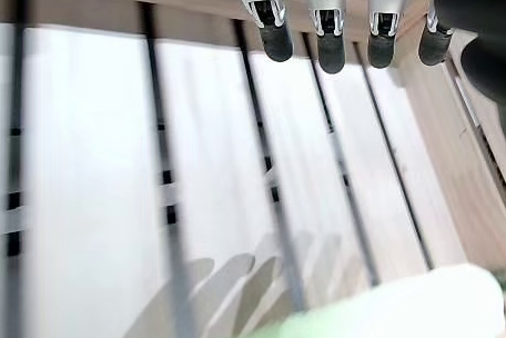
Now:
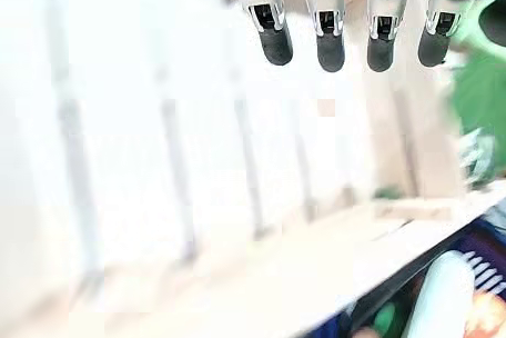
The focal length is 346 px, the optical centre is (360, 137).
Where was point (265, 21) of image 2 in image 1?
on the gripper
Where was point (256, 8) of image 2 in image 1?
on the gripper
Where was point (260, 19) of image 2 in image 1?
on the gripper
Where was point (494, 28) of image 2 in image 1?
on the gripper
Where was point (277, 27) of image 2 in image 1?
on the gripper
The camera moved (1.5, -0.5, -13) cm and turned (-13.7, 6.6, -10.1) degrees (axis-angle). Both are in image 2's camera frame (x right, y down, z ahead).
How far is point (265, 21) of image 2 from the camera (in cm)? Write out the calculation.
Match in image 1: it moves with the camera, so can't triangulate
Depth ≈ 13.9 cm
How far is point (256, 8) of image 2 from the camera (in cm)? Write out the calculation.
Match in image 1: it moves with the camera, so can't triangulate
Depth ≈ 13.0 cm
